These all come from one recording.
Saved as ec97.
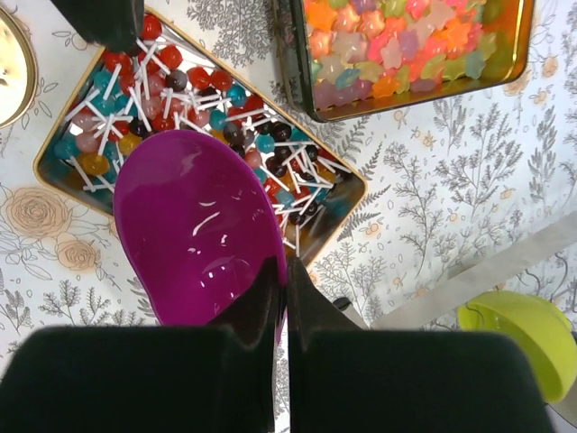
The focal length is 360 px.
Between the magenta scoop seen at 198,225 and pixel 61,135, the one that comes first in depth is the magenta scoop seen at 198,225.
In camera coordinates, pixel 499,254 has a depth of 34 centimeters.
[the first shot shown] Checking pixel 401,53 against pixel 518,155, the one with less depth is pixel 401,53.
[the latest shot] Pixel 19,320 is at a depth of 28 centimeters.
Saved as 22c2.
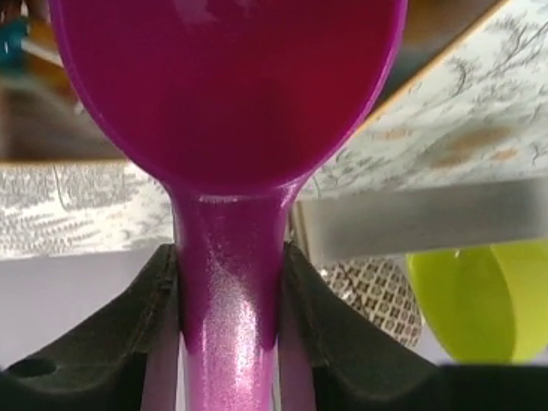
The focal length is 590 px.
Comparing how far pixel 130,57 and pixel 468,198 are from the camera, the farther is pixel 468,198.
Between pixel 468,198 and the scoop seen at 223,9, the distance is 20 centimeters.
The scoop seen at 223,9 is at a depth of 11 centimeters.
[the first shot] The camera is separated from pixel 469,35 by 27 centimeters.
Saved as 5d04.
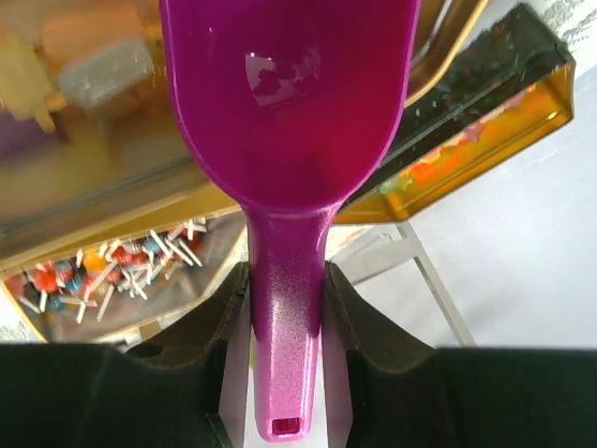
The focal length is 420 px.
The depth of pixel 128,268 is 31 centimeters.
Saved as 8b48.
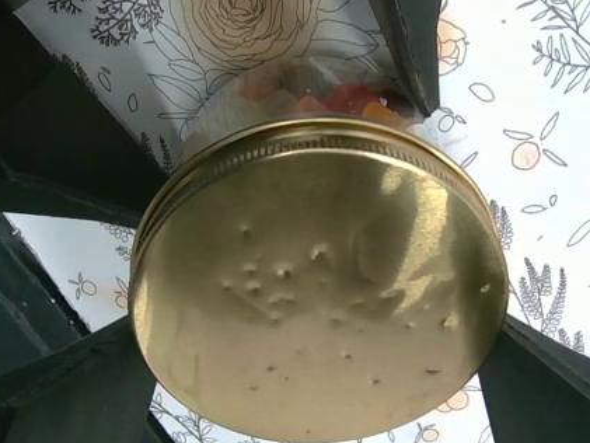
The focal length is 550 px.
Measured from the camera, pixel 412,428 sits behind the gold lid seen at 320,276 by 11 centimeters.
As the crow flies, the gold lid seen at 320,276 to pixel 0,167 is 7 centimeters.
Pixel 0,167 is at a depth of 12 centimeters.
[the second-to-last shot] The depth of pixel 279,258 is 12 centimeters.
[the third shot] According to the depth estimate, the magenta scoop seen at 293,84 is 11 centimeters from the camera.
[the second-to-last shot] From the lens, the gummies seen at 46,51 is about 12 centimeters away.
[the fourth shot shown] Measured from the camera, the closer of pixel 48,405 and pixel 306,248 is pixel 48,405.
